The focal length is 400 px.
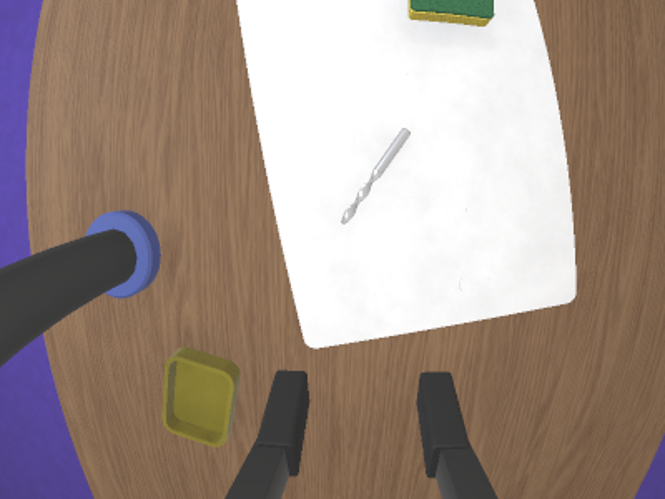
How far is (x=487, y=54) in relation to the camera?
33.4cm

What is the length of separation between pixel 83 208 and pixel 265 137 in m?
0.220

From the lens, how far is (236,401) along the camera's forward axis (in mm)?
412

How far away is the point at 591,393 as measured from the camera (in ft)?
1.250

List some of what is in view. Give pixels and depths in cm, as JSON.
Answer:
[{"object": "tray", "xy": [200, 396], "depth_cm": 41.1}]

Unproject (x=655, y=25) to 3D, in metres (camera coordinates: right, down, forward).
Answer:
(0.356, -0.276, 0.306)

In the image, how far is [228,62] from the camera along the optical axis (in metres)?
0.355

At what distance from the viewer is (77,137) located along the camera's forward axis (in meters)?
0.376

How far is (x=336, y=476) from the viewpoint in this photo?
0.420 metres

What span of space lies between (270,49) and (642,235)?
1.405 feet

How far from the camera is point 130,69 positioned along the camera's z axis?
361mm

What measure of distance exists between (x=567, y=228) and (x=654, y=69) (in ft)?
0.740

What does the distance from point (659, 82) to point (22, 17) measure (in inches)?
72.89

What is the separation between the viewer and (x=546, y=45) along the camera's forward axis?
328 millimetres

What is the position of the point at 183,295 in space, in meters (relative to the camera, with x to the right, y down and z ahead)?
(-0.154, 0.044, 0.396)
